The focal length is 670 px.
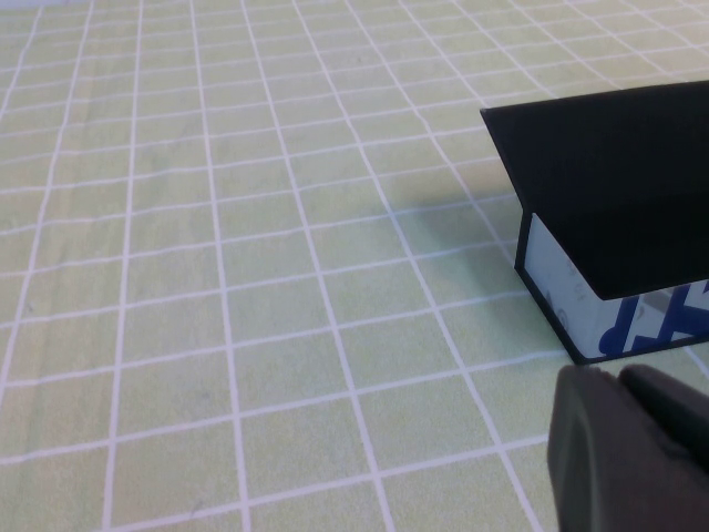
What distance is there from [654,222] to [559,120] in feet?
0.195

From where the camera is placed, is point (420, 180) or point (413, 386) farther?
point (420, 180)

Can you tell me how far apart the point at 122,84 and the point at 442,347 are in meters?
0.361

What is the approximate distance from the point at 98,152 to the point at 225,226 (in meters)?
0.130

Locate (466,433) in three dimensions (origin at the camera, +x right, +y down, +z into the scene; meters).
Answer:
(0.045, 0.061, 0.257)

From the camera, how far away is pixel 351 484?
0.243m

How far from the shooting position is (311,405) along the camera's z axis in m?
0.272

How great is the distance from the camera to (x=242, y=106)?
48.1 centimetres

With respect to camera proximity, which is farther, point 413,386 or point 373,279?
point 373,279

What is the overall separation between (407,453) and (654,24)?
0.470 meters

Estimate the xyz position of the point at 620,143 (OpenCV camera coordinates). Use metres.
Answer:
(0.117, -0.057, 0.293)

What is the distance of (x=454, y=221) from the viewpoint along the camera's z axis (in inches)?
14.32

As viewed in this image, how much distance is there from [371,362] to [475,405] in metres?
0.048

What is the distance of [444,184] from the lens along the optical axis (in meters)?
0.391

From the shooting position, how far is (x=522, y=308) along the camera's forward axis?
30.8 cm

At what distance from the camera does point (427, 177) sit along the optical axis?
1.307 ft

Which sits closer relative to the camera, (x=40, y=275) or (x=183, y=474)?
(x=183, y=474)

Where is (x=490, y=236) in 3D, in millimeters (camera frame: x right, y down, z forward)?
(73, -20, 351)

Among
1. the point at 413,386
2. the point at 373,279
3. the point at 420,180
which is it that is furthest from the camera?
the point at 420,180

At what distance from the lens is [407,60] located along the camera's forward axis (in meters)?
0.529

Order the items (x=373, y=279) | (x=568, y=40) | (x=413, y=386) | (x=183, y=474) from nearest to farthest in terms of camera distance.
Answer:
(x=183, y=474)
(x=413, y=386)
(x=373, y=279)
(x=568, y=40)

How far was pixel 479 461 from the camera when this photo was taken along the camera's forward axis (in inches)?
9.75

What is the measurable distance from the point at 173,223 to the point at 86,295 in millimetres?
66
